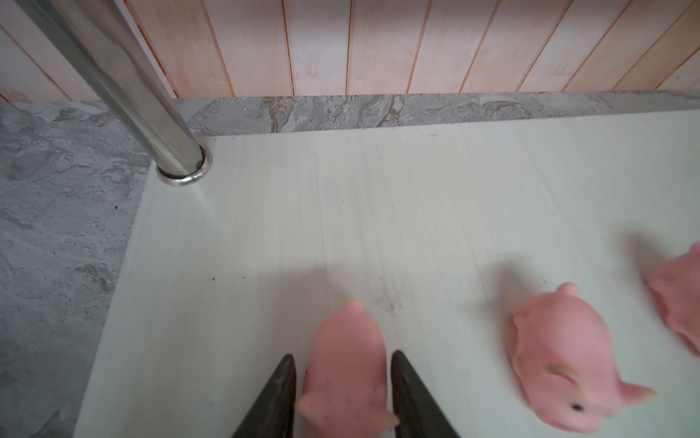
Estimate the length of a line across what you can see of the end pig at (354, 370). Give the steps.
Actual size ≈ 2.9 cm
Edges: (304, 380), (386, 365)
Size in pixels = √((386 − 304)² + (380 − 365)²) = 83 px
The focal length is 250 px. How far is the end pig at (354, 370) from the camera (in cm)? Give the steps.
Depth = focal length × actual size ÷ size in pixels = 250 × 2.9 ÷ 83 = 8.7 cm
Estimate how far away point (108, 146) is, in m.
0.235
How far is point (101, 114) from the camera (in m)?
0.253
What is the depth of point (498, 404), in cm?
10.1
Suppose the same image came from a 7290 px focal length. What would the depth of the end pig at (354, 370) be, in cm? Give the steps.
Depth = focal length × actual size ÷ size in pixels = 7290 × 2.9 ÷ 83 = 254.7 cm
